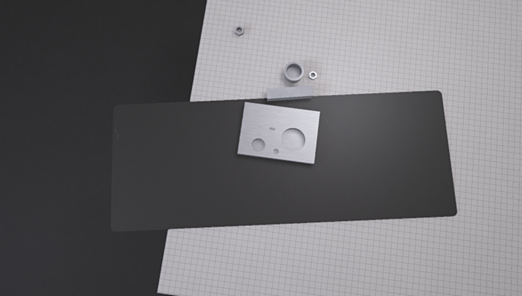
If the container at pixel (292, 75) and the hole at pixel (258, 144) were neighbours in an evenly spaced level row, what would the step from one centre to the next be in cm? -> 15
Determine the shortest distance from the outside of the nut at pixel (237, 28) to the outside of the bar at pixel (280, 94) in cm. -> 12
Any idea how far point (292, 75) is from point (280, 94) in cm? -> 5
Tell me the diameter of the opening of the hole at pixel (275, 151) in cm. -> 1
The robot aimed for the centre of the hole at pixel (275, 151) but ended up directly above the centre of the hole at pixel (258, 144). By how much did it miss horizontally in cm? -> 3
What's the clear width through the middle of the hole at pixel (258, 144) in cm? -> 2
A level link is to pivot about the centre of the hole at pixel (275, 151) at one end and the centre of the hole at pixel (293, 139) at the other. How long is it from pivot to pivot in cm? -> 4
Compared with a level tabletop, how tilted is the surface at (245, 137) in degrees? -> 0
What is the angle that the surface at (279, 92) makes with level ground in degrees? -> 0
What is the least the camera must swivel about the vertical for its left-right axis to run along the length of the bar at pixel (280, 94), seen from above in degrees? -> 4
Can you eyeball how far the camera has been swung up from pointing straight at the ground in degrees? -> 8
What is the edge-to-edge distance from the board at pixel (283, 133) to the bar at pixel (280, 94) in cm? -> 1
